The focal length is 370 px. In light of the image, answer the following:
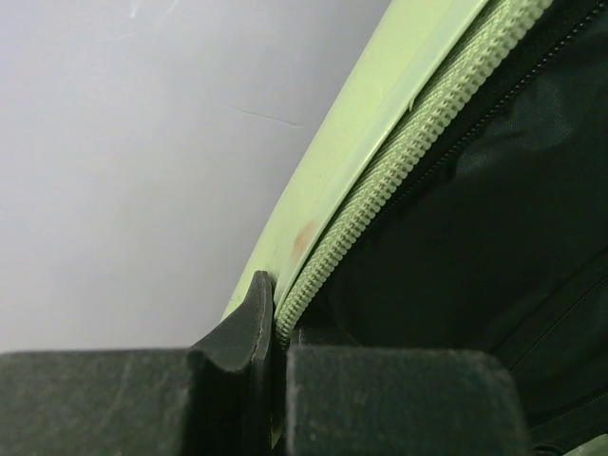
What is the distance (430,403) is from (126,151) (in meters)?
0.233

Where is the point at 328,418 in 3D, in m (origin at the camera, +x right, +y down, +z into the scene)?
(0.002, 0.015, 0.030)

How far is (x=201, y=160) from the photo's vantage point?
0.231 meters

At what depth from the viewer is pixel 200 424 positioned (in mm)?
40

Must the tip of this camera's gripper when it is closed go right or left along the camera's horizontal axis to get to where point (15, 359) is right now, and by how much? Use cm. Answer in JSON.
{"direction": "left", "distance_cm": 2.0}

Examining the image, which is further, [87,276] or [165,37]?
[87,276]

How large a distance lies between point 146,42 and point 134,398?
214 mm

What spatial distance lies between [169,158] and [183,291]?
4.04 inches

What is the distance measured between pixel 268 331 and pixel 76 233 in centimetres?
21.1

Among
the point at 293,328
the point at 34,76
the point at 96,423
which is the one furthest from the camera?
the point at 34,76

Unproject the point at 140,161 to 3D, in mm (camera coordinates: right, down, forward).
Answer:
(-101, -43, 226)

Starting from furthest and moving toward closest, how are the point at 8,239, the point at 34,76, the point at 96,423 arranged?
the point at 8,239 > the point at 34,76 > the point at 96,423

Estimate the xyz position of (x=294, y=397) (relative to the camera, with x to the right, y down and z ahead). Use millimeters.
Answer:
(-1, 14, 31)

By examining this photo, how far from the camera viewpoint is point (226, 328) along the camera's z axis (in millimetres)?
88

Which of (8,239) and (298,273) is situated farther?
(8,239)

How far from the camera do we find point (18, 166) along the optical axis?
21.6cm

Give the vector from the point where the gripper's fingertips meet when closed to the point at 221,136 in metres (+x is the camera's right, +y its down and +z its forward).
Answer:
(-0.045, -0.077, 0.077)

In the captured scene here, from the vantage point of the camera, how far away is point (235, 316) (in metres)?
0.096

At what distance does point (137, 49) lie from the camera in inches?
7.79

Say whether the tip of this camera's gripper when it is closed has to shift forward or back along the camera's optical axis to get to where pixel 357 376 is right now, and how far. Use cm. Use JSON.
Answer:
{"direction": "back", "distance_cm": 11.7}

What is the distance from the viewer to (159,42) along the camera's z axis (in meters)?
0.198

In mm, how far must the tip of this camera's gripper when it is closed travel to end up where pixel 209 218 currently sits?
122

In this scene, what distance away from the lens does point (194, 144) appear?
0.226 meters

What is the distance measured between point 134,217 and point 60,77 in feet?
0.289

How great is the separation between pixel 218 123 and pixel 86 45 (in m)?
0.077

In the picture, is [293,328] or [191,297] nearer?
[293,328]

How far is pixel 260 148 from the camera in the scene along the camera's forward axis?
0.767 ft
